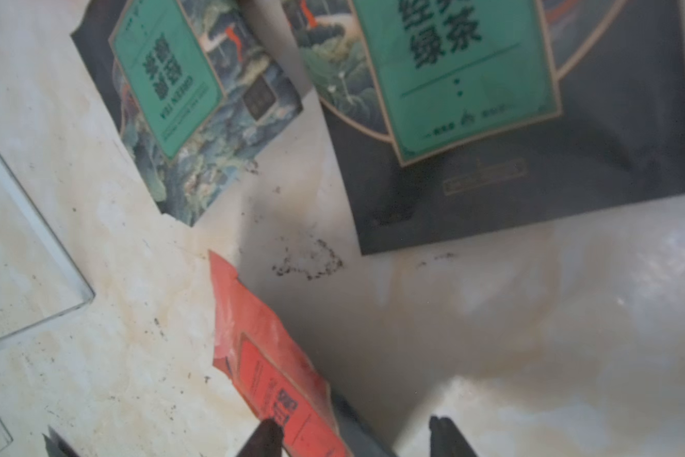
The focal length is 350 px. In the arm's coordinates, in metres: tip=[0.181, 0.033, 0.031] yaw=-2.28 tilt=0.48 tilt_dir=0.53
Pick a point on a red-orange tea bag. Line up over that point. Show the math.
Red-orange tea bag: at (277, 369)
Where the gripper would land: (388, 376)
Gap right in the picture: about -0.025 m
Gap up in the picture: about 0.010 m
Picture right, in the arm's axes = (cos(yaw), sin(yaw)) = (cos(-2.28), sin(-2.28)) = (-0.651, -0.759)
Picture up, in the arm's axes = (-sin(yaw), cos(yaw)) = (0.759, -0.651)
Move = gap right * picture right + gap up * picture up = -0.025 * (-0.651, -0.759) + 0.010 * (0.759, -0.651) = (0.024, 0.012) m
Target = tip + move = (0.181, 0.033) + (0.024, 0.012) = (0.205, 0.045) m
Length of the move = sqrt(0.024^2 + 0.012^2) = 0.027 m
Lined up before the move (within 0.02 m)? 0.027 >= 0.02, so no
